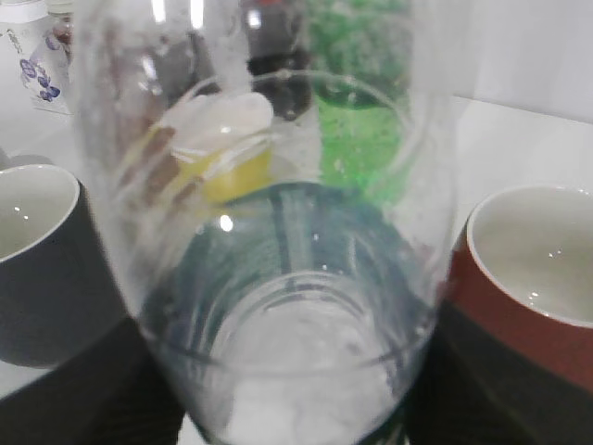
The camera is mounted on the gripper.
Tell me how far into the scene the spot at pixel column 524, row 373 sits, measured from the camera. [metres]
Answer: About 0.072 m.
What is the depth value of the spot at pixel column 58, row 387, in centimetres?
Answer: It's 6.9 cm away.
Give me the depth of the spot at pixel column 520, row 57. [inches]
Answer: Somewhere near 16.1 in.
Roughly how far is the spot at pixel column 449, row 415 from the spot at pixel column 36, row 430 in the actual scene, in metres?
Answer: Around 0.058 m, point to point.
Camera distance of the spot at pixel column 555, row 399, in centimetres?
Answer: 6.4 cm.
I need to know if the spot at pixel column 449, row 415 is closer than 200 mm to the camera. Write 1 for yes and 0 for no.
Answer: 1
